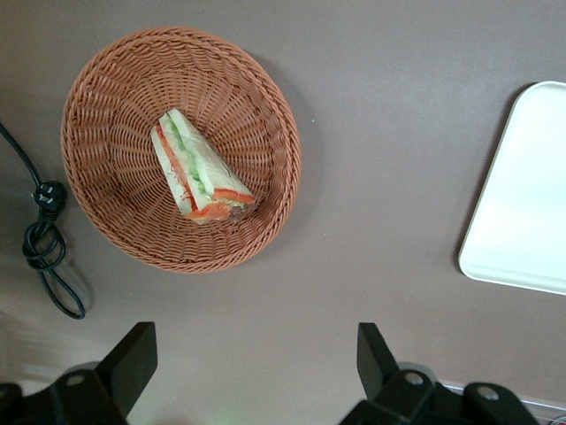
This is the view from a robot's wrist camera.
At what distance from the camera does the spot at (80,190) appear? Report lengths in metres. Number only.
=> 0.428
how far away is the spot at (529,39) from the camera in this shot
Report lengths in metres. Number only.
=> 0.393
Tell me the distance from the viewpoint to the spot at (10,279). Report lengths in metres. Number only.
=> 0.544
